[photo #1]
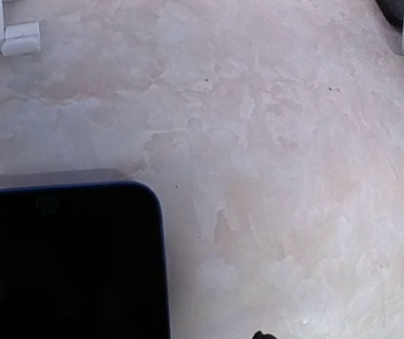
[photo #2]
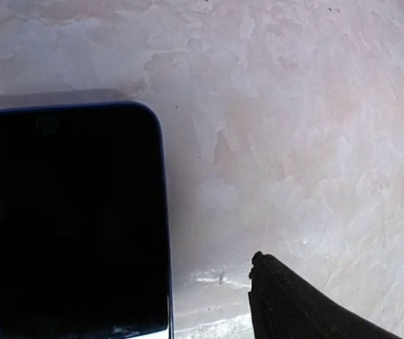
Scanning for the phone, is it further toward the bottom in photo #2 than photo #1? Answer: no
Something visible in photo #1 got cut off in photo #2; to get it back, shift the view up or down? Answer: up
